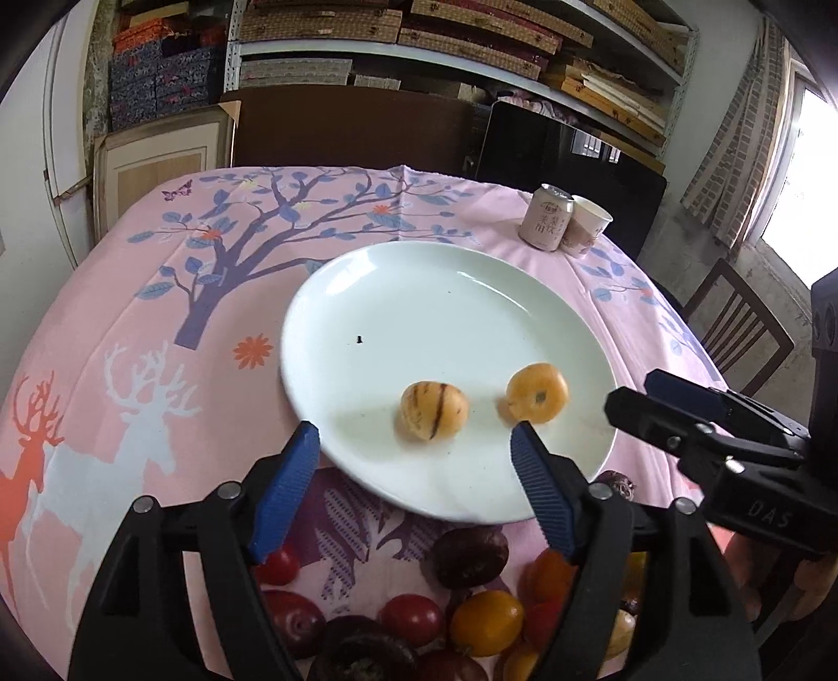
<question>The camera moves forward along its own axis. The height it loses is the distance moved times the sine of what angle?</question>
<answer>45°</answer>
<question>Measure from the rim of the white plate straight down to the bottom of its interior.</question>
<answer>3 cm</answer>
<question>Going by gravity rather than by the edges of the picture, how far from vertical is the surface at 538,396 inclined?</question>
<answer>40°</answer>
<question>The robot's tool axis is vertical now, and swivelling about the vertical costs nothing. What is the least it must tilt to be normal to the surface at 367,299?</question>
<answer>21°</answer>
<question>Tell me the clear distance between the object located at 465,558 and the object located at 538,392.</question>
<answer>9 cm</answer>
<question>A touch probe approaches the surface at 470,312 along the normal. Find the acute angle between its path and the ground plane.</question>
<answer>87°</answer>
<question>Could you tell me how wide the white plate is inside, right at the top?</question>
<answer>25 cm</answer>
